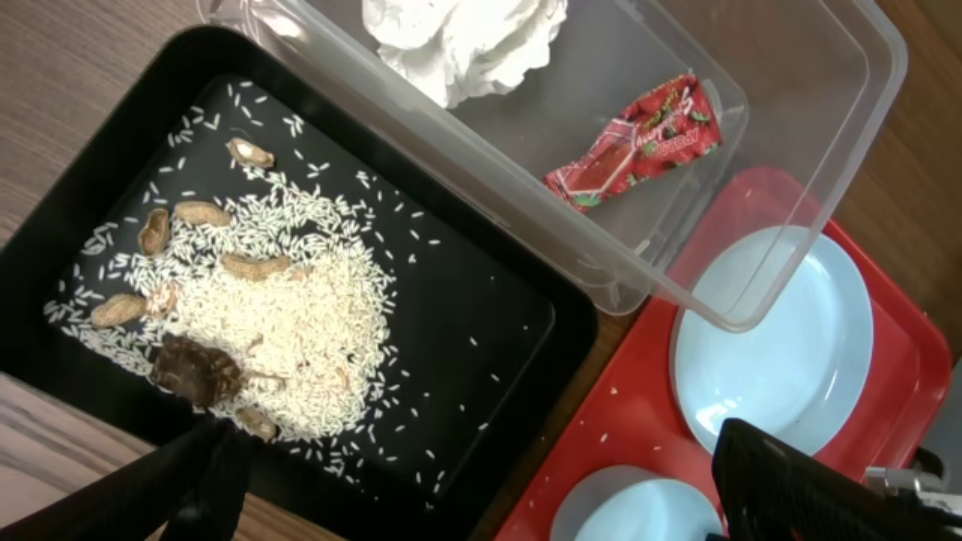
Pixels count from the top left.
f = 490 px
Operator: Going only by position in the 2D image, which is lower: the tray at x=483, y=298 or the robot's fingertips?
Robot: the robot's fingertips
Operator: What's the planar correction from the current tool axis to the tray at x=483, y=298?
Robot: 0.001 meters right, then 0.080 meters down
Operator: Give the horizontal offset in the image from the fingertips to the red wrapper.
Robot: 0.120 meters right
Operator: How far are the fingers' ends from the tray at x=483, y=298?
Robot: 0.218 meters
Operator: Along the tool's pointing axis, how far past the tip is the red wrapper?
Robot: 0.257 meters
